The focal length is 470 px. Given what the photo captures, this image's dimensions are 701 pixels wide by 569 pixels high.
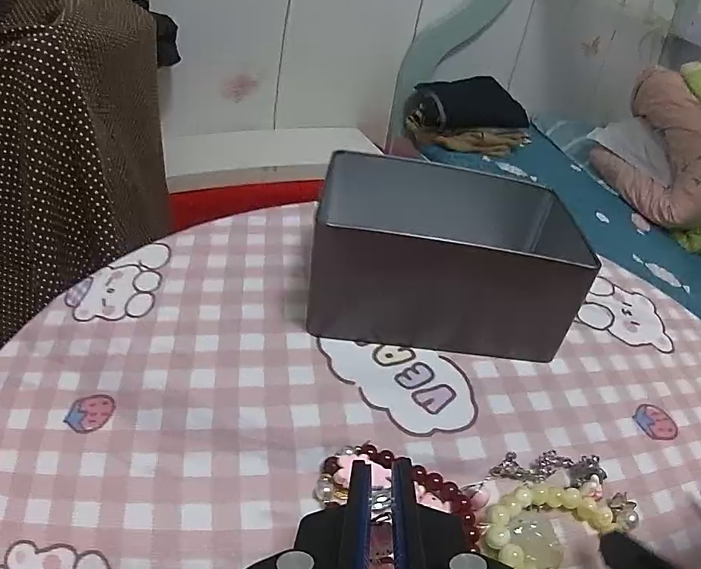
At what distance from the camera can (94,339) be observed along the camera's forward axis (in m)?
0.231

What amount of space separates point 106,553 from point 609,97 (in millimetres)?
2104

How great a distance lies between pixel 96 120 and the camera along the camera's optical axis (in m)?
0.583

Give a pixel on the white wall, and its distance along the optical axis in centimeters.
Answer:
(261, 1), 116.9 centimeters

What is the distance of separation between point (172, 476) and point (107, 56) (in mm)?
714

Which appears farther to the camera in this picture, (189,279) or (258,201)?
(258,201)

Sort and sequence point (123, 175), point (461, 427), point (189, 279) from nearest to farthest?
1. point (461, 427)
2. point (189, 279)
3. point (123, 175)

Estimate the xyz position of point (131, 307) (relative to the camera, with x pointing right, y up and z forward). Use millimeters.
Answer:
(-128, -10, 253)

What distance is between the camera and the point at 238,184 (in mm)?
1166

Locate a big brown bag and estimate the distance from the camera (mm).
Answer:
[4, 167], 511 mm

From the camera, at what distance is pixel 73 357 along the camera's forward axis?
0.219 m

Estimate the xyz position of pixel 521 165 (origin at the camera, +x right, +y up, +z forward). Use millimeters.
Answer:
(504, 372, 1327)

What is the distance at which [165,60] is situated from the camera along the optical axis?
106.3cm

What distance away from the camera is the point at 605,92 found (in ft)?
5.340

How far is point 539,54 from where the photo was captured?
1.476 m

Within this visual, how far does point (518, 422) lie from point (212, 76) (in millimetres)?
1356

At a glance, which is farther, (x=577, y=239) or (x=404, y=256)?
(x=577, y=239)

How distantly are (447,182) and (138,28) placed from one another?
796 mm

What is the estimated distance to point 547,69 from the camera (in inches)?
59.85
